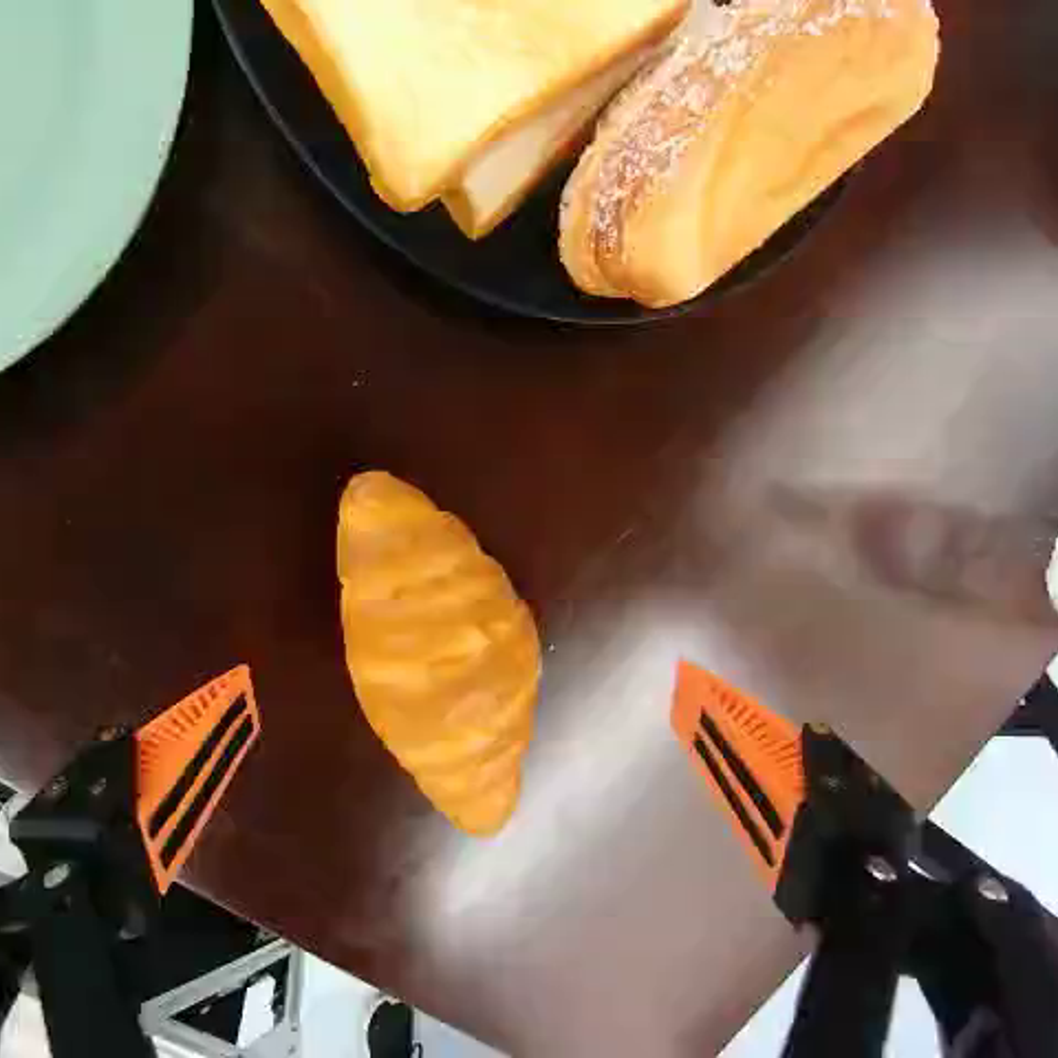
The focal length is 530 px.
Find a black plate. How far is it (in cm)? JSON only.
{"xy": [419, 236], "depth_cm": 17.5}
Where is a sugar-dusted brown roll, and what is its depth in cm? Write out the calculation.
Pixel: (748, 144)
Endpoints: (671, 48), (806, 205)
Size in the image = sqrt((806 - 671)**2 + (205 - 48)**2) = 207 px
Real size ~ 6.1 cm
Depth = focal length * real size / size in the image = 530 * 6.1 / 207 = 15.6 cm
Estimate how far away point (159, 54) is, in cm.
14.6
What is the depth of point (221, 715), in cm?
15.5
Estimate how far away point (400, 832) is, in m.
0.22
